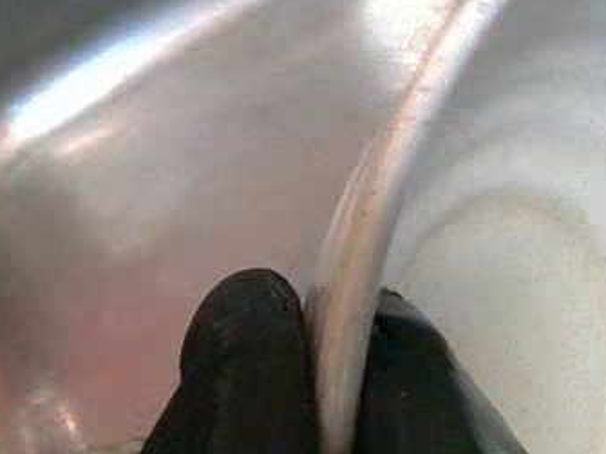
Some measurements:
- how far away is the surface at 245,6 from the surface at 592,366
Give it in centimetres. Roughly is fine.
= 21
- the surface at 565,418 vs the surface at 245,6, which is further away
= surface at 245,6
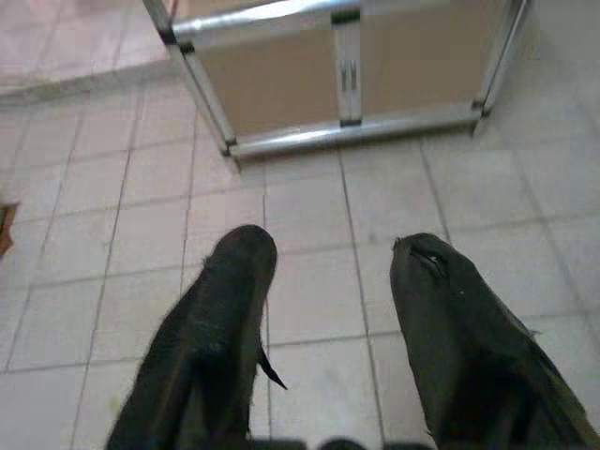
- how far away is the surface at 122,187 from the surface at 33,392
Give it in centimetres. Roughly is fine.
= 52
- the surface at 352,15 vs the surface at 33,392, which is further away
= surface at 33,392
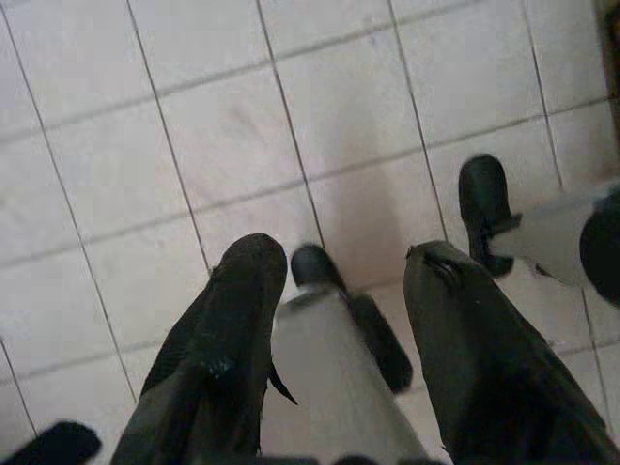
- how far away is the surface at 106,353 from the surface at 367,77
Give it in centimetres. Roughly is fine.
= 65
